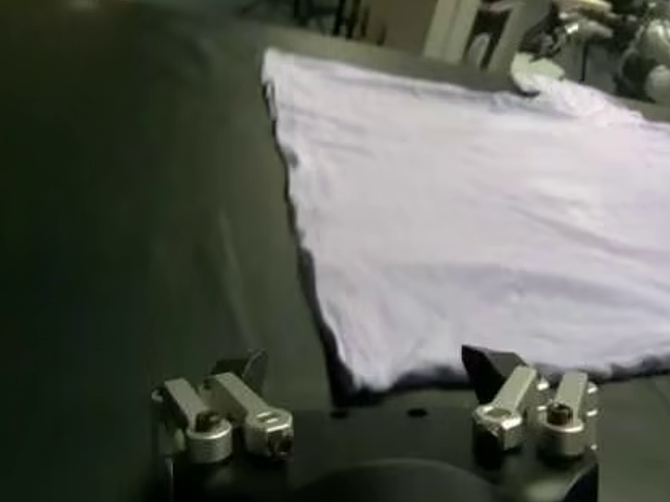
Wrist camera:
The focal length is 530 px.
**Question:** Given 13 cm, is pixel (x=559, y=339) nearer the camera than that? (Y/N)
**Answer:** N

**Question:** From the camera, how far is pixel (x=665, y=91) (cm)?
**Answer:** 191.5 cm, roughly.

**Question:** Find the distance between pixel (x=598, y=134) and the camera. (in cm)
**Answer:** It's roughly 58.3 cm from the lens.

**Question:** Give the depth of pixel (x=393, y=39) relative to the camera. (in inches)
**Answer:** That's 62.4 in.

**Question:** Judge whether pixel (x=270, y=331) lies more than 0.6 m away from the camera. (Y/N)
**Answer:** N

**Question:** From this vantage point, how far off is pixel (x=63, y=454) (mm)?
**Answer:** 202 mm from the camera.

